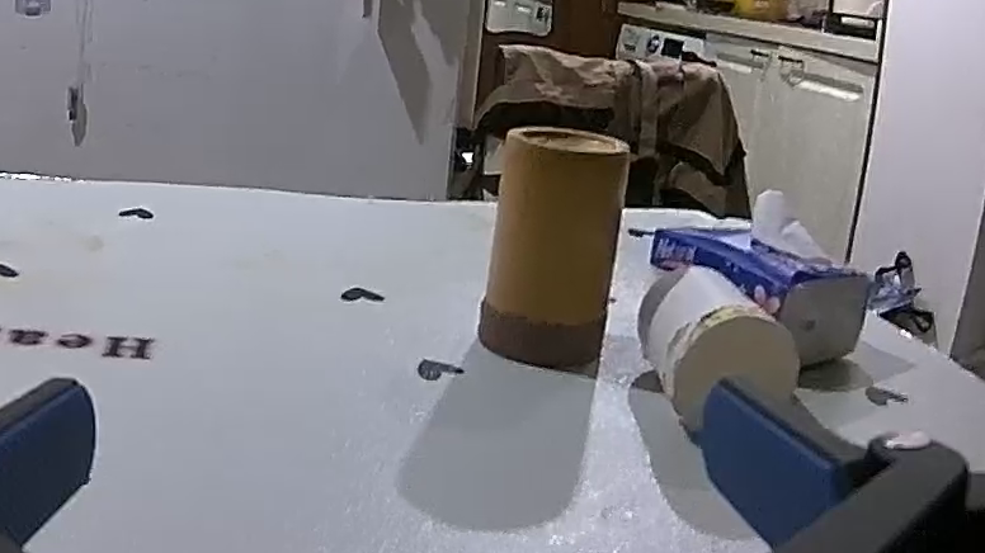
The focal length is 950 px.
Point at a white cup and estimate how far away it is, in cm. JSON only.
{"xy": [717, 345], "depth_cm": 40.8}
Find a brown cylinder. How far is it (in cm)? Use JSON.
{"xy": [555, 244], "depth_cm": 49.0}
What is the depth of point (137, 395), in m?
0.415
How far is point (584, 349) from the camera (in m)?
0.502
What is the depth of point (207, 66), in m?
1.368
